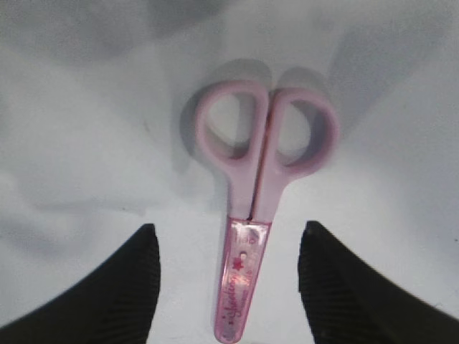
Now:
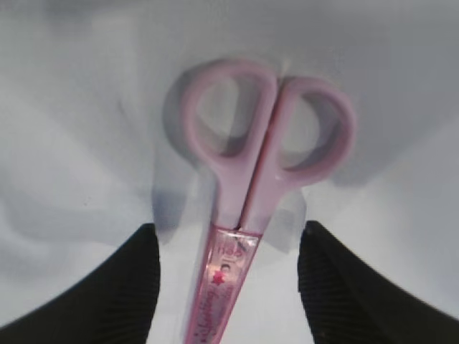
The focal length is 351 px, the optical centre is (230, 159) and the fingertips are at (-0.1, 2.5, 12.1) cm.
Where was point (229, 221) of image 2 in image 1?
[242, 213]
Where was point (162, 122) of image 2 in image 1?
[179, 134]
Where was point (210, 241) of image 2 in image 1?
[228, 232]
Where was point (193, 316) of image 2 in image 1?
[220, 300]
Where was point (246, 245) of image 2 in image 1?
[258, 233]
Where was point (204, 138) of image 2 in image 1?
[215, 145]
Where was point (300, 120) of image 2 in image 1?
[292, 123]
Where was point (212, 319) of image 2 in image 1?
[236, 302]
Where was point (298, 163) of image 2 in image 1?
[295, 159]
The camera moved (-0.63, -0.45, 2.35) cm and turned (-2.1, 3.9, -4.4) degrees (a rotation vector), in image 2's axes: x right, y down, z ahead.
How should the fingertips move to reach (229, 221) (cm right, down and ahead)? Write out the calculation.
Match in image 1: (242, 213)
Lens distortion: small
Without the rotation = (242, 213) rotated by (2.1, -3.9, 4.4) degrees = (214, 200)
Shift in y = 200 − 221 = -21 px
Pixels from centre = 200 − 159 = 41 px
Depth = (focal length × move down − pixels from centre × move ahead) / shift = (351 × (-0.45) − 41 × 2.35) / (-21) = (-157.95 − 96.35) / (-21) = -254.3 / (-21) = 12.1 cm
Right of the camera = (x − centre x) × depth / focal length = (229 − 230) × 12.1 / 351 = 0.0 cm
Down from the camera = (y − centre y) × depth / focal length = (221 − 159) × 12.1 / 351 = 2.1 cm
Offset = (right, down, depth) − fingertips = (0.0, 2.1, 12.1) − (-0.1, 2.5, 12.1) = (0.1, -0.4, 0.0) cm
Between the fingers? yes
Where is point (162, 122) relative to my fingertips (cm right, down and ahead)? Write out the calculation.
Match in image 1: (179, 134)
Lens distortion: small
Without the rotation = (179, 134) rotated by (2.1, -3.9, 4.4) degrees = (157, 116)
Shift in y = 116 − 122 = -6 px, too small to triangulate
Depth by eye ≈ 10.7 cm
Right of the camera = (x − centre x) × depth / focal length = (162 − 230) × 10.7 / 351 = -2.1 cm
Down from the camera = (y − centre y) × depth / focal length = (122 − 159) × 10.7 / 351 = -1.1 cm
Offset = (right, down, depth) − fingertips = (-2.1, -1.1, 10.7) − (-0.1, 2.5, 12.1) = (-2.0, -3.6, -1.4) cm
Between the fingers? no
